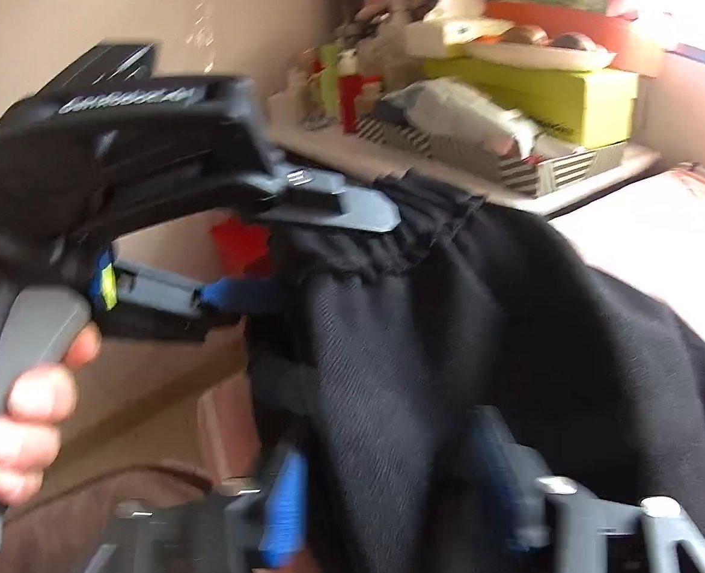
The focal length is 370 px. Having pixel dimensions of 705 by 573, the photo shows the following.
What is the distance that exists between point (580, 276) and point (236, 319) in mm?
149

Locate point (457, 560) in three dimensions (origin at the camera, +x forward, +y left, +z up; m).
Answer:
(0.084, -0.029, -0.081)

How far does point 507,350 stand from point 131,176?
5.44 inches

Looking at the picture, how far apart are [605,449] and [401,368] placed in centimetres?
7.6

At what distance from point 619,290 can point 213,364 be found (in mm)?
1149

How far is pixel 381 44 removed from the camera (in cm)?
60.0

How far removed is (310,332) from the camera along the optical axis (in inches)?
5.07

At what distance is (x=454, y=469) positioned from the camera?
106mm

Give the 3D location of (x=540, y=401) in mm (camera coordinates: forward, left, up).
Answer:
(110, -64, -39)

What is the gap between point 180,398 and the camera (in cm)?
107.6

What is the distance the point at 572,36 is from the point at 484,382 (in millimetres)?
400

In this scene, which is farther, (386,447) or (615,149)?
(615,149)

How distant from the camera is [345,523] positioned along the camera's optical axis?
0.300 ft

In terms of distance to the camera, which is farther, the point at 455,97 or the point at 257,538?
the point at 455,97

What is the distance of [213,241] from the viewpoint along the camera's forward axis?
0.907m

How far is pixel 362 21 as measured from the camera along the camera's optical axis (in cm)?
70.9

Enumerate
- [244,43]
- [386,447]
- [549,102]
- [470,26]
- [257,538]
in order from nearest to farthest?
[257,538]
[386,447]
[549,102]
[470,26]
[244,43]

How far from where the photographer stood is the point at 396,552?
0.283ft

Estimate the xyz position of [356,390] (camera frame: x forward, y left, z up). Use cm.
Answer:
(11.7, -0.1, -3.4)

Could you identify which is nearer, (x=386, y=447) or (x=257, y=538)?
(x=257, y=538)

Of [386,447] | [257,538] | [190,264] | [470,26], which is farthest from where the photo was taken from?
[190,264]

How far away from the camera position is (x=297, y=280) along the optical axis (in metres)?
0.151

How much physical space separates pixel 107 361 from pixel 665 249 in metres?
1.204
